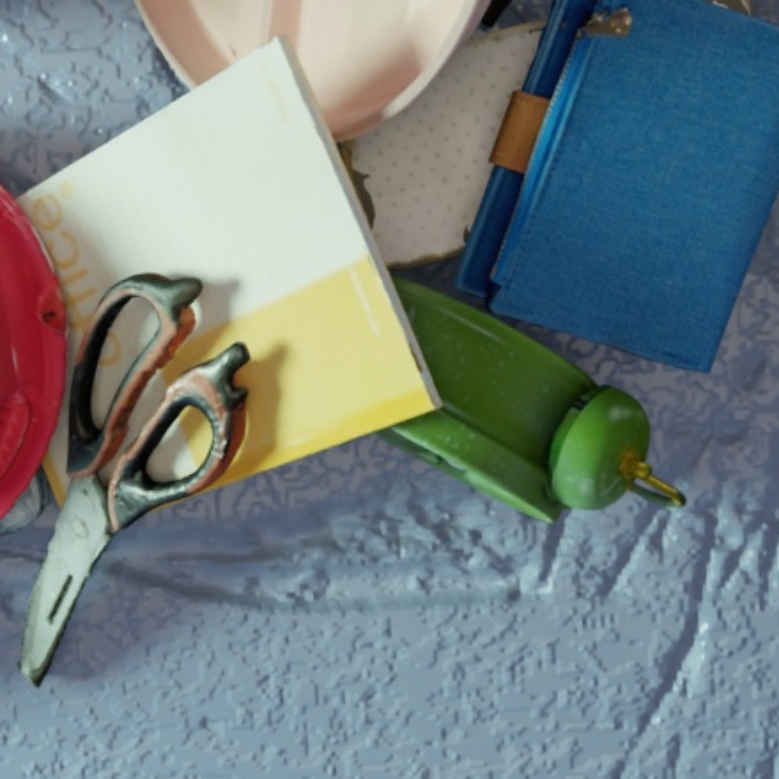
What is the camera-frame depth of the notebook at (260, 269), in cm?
64.3
